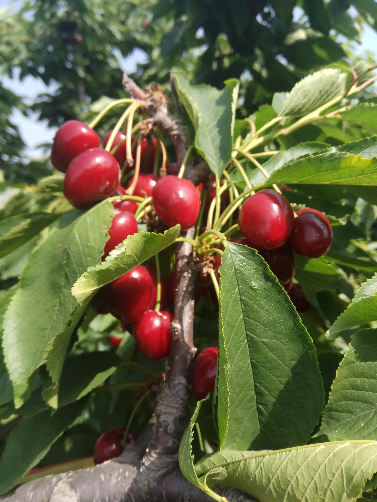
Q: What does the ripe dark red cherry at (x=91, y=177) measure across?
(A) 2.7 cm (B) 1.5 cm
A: A
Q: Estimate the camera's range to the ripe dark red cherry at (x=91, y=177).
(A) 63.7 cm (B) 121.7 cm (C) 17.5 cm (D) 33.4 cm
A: C
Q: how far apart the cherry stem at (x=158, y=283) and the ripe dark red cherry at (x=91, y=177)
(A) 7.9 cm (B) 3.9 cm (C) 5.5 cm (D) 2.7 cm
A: C
